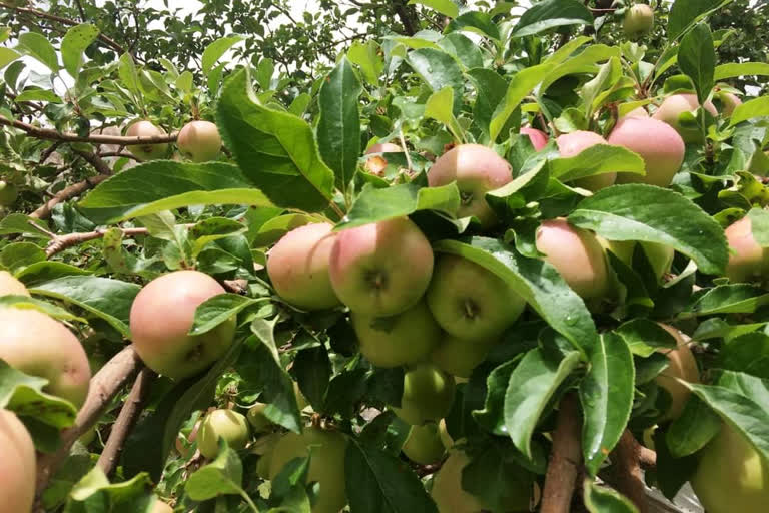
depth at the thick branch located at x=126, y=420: 20.3 inches
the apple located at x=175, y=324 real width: 2.5 inches
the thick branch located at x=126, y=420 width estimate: 0.5 inches
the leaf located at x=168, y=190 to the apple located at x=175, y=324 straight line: 3.2 inches
